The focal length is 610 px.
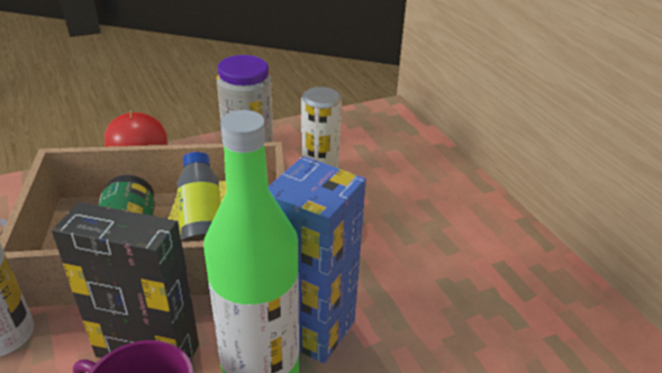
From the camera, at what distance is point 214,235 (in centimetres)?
49.0

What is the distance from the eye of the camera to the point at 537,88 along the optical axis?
778mm

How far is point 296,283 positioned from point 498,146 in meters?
0.469

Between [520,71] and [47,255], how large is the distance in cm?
60.5

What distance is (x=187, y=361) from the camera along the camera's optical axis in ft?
1.748

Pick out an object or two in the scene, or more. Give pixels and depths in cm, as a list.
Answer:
- box (127, 278): 55.1 cm
- bottle (197, 197): 69.8 cm

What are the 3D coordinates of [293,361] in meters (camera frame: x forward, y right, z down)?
(0.584, -0.035, 0.167)

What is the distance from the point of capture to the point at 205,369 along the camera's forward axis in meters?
0.631

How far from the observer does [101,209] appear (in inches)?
22.04

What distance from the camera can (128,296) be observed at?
0.566 m

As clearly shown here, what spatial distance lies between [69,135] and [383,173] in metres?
2.087

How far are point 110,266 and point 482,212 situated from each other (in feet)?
1.652

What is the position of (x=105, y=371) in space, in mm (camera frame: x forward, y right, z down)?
(539, -194, 160)

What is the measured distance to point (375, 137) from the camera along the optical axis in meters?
0.993

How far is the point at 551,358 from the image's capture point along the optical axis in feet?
2.116
